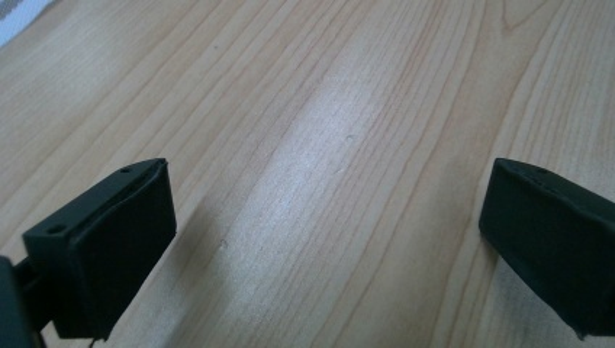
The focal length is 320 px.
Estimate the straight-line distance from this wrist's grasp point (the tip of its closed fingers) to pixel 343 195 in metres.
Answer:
0.008

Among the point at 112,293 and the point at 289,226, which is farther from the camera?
the point at 289,226

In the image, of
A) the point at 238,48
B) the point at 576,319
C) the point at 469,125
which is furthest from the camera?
the point at 238,48

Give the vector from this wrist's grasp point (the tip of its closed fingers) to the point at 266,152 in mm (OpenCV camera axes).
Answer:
(-25, -10, 2)

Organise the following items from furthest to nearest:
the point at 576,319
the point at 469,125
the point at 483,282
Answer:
the point at 469,125 > the point at 483,282 > the point at 576,319

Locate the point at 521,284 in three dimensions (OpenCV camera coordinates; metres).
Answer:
(0.063, 0.032, 0.091)

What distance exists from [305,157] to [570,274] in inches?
3.04

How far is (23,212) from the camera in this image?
11.0cm

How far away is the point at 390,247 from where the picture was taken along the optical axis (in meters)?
0.098

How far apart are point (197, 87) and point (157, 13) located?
0.052 meters

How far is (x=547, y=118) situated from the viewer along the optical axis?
11.2 centimetres

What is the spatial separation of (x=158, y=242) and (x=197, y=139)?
47mm

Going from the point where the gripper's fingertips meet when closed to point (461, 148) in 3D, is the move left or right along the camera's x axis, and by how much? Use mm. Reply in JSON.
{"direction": "right", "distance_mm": 44}

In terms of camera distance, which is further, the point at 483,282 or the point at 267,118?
the point at 267,118

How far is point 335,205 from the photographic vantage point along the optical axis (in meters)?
0.104

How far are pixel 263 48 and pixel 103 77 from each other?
69 mm

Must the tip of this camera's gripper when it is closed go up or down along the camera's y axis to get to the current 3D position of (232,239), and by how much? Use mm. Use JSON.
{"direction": "down", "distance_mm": 19}

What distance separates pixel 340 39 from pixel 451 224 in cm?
8.6

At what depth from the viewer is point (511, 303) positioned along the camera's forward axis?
8.9cm

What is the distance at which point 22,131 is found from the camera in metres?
0.123

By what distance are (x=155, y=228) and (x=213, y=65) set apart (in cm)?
7.8

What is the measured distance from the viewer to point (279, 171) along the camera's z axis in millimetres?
110

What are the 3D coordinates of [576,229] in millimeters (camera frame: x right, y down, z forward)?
(52, 11, 60)

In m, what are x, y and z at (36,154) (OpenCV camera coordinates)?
(-0.103, -0.008, 0.119)

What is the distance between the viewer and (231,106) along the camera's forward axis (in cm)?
12.2

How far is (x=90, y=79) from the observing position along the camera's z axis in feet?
0.434
